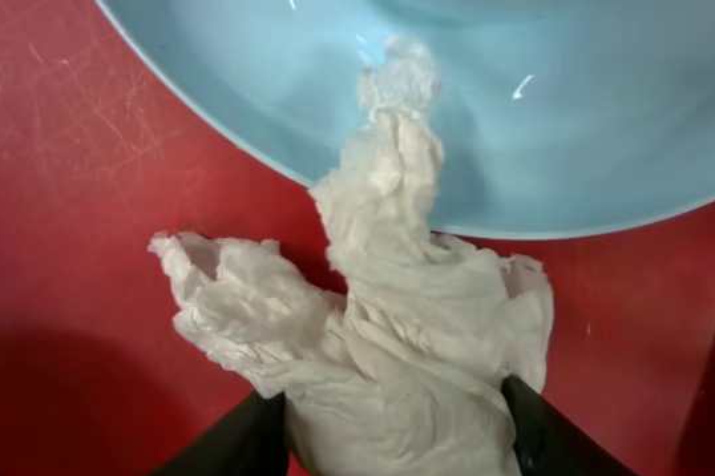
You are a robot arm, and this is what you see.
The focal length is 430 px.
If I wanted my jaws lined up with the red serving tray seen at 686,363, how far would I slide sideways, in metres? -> 0.076 right
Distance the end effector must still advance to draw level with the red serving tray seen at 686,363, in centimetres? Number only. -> 1.6
